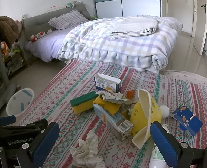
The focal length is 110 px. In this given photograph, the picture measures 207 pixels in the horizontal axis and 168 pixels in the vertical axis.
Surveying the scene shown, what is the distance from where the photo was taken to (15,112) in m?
0.42

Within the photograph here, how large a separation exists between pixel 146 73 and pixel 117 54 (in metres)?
0.15

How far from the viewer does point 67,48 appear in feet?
1.97

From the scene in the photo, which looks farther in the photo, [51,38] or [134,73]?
[51,38]

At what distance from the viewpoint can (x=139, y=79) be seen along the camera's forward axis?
1.364 feet

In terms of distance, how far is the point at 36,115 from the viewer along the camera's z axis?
1.054ft

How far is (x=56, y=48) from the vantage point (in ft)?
2.78

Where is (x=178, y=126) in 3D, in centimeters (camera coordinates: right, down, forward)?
(21.1, 11.7, 23.3)

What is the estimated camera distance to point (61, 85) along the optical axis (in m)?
0.44

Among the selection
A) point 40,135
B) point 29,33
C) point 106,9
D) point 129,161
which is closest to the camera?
point 40,135

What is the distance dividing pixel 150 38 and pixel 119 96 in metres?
0.25

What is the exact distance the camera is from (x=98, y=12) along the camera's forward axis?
245.0cm

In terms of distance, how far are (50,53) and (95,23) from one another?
23.14 inches

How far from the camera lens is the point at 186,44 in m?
1.71

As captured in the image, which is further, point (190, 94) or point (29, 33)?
point (29, 33)

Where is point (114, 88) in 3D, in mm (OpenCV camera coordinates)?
(35, 14, 338)

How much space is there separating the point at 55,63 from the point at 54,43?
1.846ft
